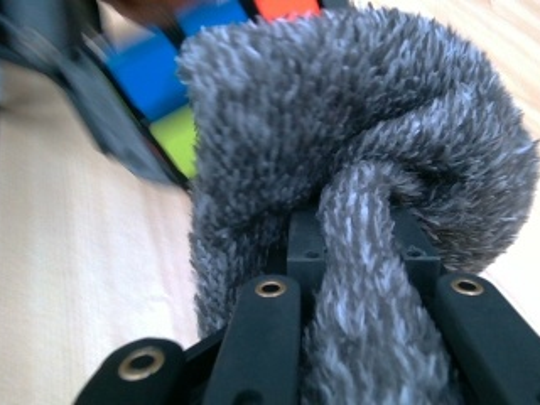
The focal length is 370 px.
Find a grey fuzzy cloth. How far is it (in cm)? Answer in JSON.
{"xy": [355, 144], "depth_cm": 8.9}
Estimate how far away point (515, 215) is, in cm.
10.2
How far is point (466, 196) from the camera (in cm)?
9.6
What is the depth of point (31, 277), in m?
0.188
